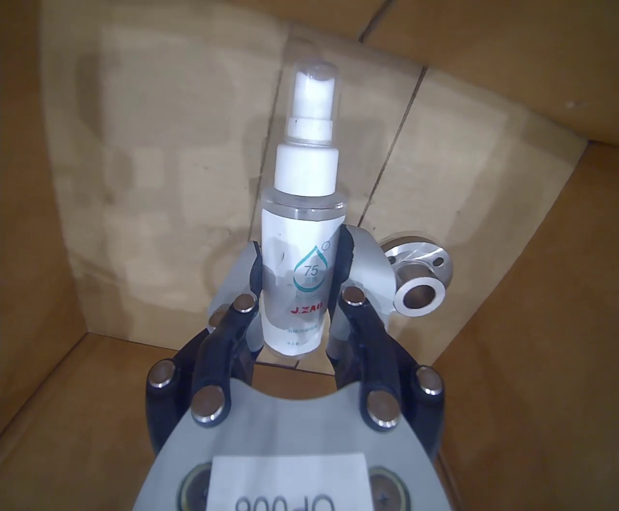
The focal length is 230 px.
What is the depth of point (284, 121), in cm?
10.9
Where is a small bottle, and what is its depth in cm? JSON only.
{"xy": [303, 213], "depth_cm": 9.2}
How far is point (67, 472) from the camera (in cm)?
11.0
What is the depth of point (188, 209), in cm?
13.1
